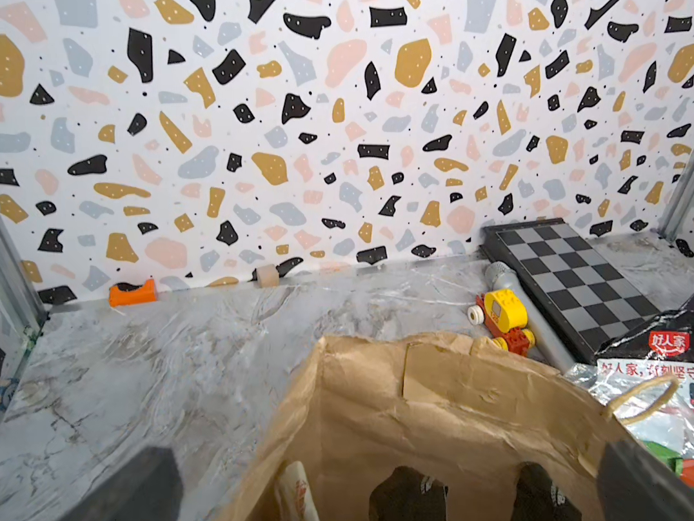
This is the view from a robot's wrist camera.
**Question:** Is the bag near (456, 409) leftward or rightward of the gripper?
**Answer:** right

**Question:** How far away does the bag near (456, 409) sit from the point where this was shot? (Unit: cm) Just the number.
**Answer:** 27.1

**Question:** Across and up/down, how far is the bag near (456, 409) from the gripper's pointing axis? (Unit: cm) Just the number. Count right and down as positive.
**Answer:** (4.1, 13.3)

